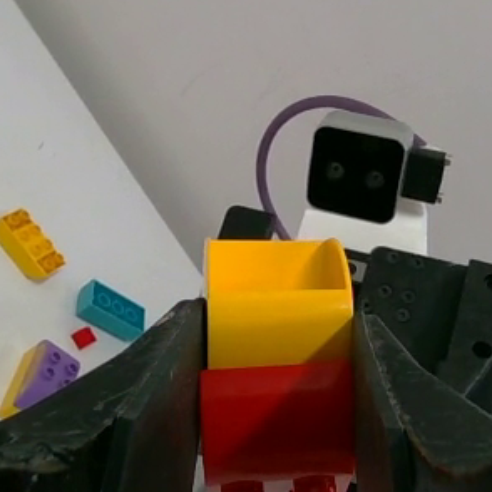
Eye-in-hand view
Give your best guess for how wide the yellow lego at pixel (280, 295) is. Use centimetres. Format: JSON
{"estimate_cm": 3.1}
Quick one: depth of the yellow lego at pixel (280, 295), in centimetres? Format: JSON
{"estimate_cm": 14.3}
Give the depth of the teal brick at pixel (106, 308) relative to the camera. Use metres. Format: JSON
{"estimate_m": 0.601}
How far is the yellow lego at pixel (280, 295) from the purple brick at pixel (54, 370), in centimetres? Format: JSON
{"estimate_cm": 39.6}
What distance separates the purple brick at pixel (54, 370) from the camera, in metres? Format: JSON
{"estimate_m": 0.487}
